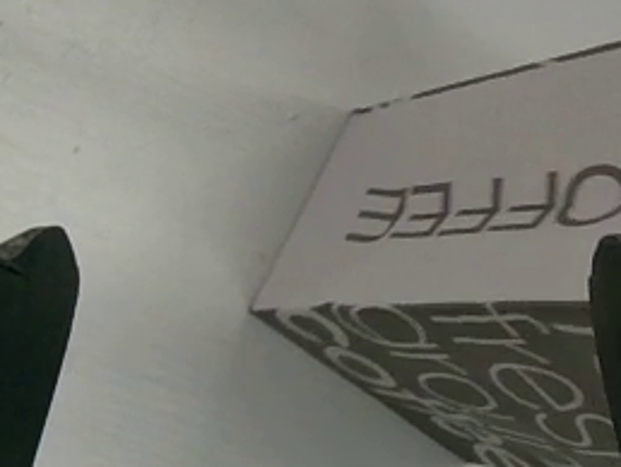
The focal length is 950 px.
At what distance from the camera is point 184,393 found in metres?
0.34

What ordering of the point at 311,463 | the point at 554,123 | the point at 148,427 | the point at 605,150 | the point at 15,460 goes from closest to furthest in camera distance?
1. the point at 15,460
2. the point at 605,150
3. the point at 554,123
4. the point at 148,427
5. the point at 311,463

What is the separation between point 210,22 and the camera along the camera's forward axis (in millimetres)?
349

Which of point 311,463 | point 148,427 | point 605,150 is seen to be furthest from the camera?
point 311,463

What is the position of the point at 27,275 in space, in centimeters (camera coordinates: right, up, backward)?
(-3.9, -0.6, -13.5)

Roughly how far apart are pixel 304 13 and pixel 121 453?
17.8cm

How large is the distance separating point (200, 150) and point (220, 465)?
0.11 m

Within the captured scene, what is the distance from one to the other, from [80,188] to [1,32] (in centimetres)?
5.7

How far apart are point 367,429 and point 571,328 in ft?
0.51

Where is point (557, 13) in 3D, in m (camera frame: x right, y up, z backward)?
(0.123, 0.110, -0.458)

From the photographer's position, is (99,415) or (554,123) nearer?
(554,123)

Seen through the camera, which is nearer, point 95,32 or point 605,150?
point 605,150

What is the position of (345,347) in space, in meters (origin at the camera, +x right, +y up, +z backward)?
(0.013, -0.040, -0.339)

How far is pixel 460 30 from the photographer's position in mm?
420

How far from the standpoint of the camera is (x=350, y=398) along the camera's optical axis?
1.238 ft

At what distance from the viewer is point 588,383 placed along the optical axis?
0.27 m

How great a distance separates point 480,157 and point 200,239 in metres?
0.11

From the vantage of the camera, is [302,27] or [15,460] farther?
[302,27]

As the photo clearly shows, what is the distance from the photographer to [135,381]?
1.077 feet

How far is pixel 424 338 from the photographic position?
0.29 m

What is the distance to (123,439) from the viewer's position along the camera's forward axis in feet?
1.07

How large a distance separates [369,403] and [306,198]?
85mm

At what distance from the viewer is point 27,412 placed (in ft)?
0.45
